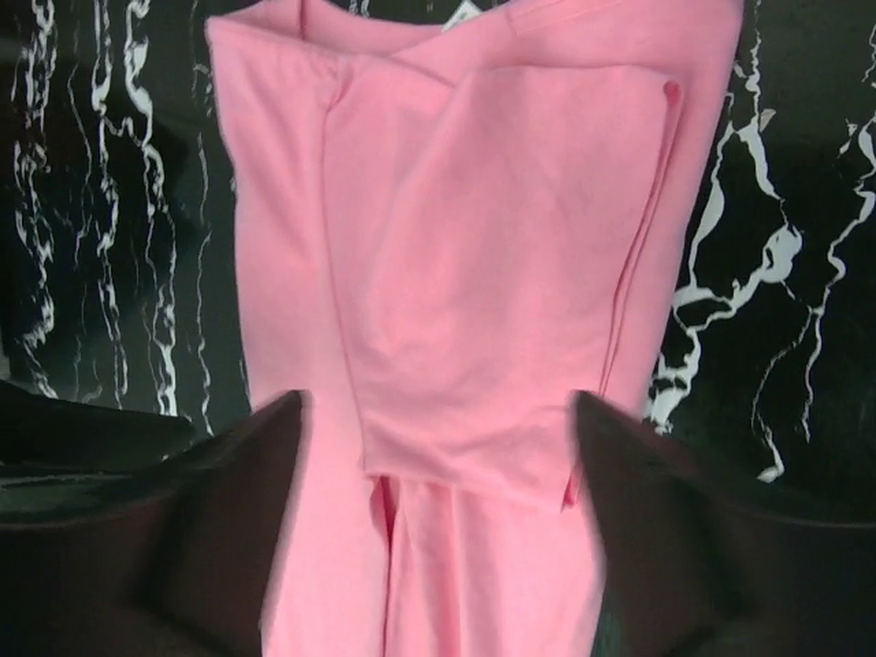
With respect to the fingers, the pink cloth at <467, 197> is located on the right.
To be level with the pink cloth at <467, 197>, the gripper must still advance 12 cm.
